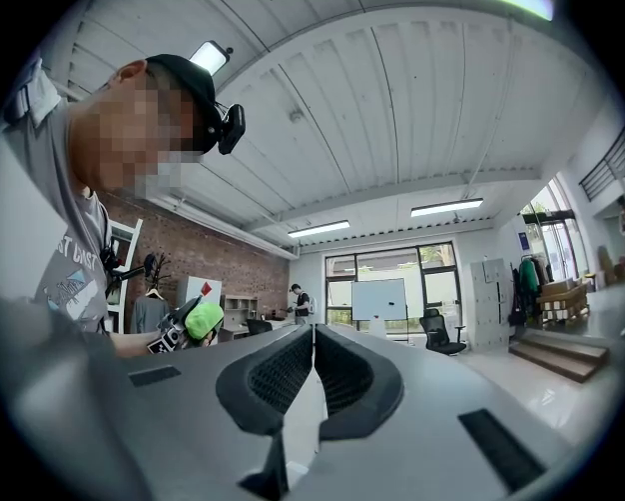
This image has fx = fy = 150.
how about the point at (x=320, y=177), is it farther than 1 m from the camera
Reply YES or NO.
YES

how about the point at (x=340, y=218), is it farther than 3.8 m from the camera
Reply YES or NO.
NO

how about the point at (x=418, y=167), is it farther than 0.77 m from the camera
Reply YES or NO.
YES

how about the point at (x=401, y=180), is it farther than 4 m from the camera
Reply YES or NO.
NO

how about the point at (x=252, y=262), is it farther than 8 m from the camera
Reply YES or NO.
NO

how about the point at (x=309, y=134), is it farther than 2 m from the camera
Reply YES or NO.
NO

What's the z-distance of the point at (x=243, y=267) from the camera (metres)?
about 3.19 m

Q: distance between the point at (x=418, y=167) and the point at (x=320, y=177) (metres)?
about 1.31 m

